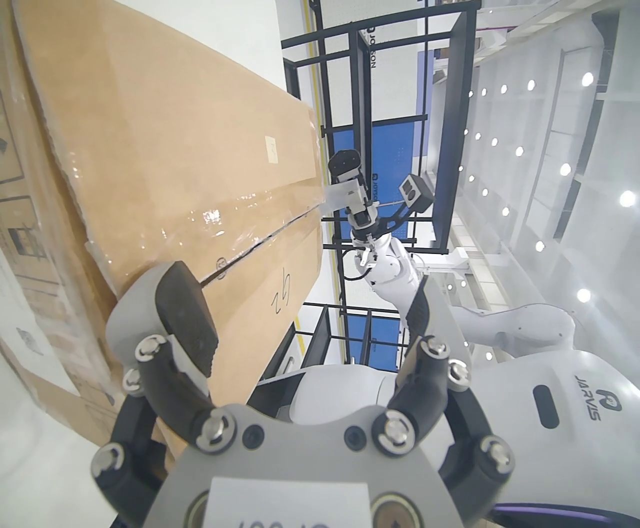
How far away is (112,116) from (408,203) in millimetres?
405

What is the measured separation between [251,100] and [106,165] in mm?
121

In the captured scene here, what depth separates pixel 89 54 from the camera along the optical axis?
71mm

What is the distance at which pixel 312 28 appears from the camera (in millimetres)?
2255

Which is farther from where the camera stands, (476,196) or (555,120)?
(476,196)

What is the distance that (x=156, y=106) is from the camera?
0.323 feet

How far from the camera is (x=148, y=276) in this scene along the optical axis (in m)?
0.09

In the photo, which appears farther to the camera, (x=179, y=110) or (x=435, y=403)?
(x=179, y=110)

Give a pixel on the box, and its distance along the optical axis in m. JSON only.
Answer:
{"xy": [175, 150], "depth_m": 0.113}

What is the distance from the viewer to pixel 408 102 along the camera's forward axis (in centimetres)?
241.4

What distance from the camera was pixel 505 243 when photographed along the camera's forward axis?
176.98 inches

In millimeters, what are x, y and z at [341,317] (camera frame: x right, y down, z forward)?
(573, 788, 3840)

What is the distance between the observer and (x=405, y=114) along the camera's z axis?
8.133 ft

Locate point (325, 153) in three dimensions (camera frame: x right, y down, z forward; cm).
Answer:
(24.4, -141.5, 293.0)

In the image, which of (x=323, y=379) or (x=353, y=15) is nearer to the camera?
(x=323, y=379)

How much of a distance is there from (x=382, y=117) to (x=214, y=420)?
3.14m

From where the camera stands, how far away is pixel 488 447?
2.41 inches

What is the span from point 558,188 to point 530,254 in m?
1.15
